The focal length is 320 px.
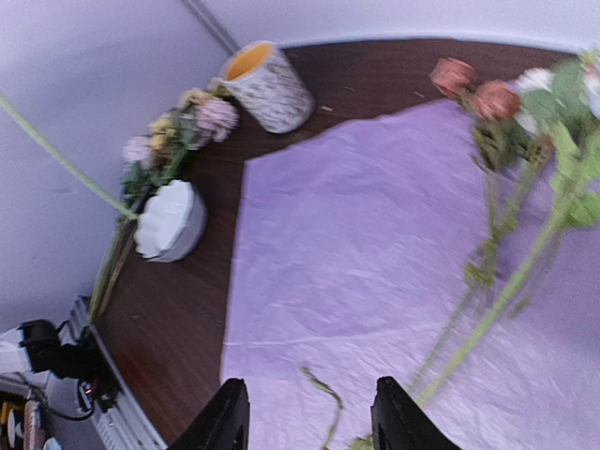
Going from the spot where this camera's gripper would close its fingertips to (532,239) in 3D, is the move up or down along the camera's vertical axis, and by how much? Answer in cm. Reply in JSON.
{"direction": "up", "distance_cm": 3.9}

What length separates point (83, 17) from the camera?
0.449 meters

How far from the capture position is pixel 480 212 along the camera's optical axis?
27.4cm

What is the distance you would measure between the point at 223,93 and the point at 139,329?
47.2 centimetres

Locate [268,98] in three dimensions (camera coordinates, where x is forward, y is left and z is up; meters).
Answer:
(0.407, 0.049, 0.168)

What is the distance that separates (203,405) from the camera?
1.077ft

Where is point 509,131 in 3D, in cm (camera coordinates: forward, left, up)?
(26.3, -20.4, 9.1)

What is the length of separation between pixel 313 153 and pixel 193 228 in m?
0.202

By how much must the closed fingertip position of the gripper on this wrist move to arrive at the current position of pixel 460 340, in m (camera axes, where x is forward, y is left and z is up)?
(0.144, -0.131, -0.046)

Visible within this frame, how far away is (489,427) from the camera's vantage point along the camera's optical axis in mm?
190

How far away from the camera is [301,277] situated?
342 mm

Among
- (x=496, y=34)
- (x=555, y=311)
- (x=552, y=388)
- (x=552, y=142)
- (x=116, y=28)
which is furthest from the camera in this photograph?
(x=116, y=28)

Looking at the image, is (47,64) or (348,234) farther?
(47,64)

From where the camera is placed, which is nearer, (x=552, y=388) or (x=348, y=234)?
(x=552, y=388)

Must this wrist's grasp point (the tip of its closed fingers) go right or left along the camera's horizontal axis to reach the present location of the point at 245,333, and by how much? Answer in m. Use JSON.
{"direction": "left", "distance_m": 0.069}

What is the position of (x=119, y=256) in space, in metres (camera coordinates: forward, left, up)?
(0.565, 0.373, -0.067)

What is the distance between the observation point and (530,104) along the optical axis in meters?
0.233

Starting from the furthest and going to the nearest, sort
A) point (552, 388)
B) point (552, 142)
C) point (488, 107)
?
point (488, 107)
point (552, 142)
point (552, 388)

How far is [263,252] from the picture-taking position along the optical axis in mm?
384

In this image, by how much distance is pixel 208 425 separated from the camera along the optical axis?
64mm

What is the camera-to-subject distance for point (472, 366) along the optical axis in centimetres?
22.1

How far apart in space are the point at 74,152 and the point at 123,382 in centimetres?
46.4

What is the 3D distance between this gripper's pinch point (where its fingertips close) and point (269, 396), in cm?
24.2

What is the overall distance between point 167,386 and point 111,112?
0.557 metres

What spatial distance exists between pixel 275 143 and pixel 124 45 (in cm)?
44.6

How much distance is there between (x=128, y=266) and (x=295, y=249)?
1.199ft

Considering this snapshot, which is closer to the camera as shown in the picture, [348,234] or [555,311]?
[555,311]
